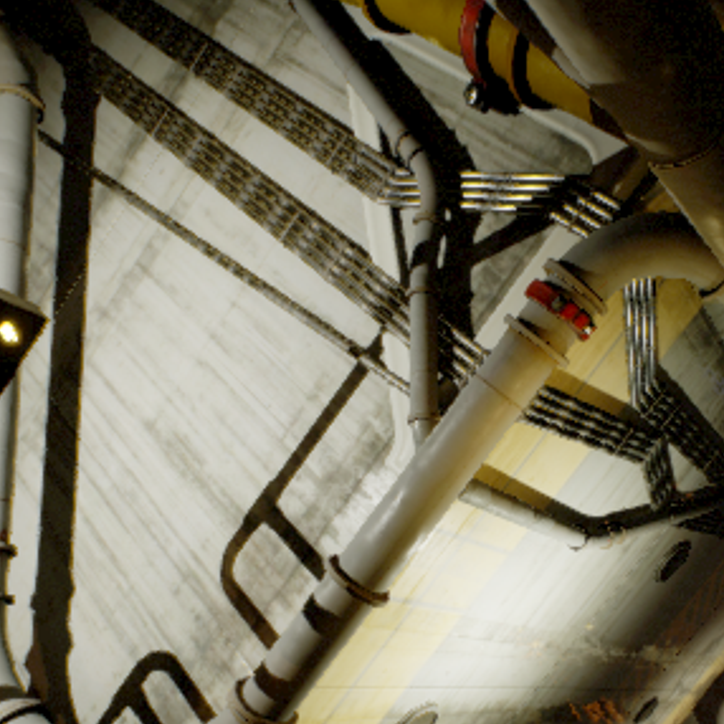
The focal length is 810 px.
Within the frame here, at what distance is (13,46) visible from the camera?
11644mm

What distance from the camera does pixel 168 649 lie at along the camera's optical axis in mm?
8431

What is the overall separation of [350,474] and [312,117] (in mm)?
4077

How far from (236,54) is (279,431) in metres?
5.05

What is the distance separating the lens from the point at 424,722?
989 cm

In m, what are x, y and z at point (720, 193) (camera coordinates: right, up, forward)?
(1.52, 0.70, 3.39)

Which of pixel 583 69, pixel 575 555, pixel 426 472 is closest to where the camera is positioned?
pixel 583 69

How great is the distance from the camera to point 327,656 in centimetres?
677

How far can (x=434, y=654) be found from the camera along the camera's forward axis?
9196 millimetres

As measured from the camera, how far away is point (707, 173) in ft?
10.9

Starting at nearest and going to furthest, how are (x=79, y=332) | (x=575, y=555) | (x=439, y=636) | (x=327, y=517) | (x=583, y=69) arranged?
(x=583, y=69)
(x=327, y=517)
(x=439, y=636)
(x=575, y=555)
(x=79, y=332)

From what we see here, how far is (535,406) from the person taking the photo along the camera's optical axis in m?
7.51

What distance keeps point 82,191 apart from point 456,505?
714 centimetres

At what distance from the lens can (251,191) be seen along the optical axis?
9.79 metres

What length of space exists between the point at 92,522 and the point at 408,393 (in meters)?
4.45

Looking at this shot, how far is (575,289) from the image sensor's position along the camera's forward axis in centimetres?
636

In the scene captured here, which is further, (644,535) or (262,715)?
(644,535)

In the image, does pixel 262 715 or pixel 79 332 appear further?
pixel 79 332

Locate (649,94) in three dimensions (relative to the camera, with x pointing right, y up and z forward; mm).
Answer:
(1081, 972, 3083)

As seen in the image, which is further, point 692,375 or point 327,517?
point 692,375

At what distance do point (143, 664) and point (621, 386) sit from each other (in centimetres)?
586

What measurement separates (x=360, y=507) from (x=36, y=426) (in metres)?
5.29

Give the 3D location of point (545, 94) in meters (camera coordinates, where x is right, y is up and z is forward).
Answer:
(1.59, 2.19, 7.15)
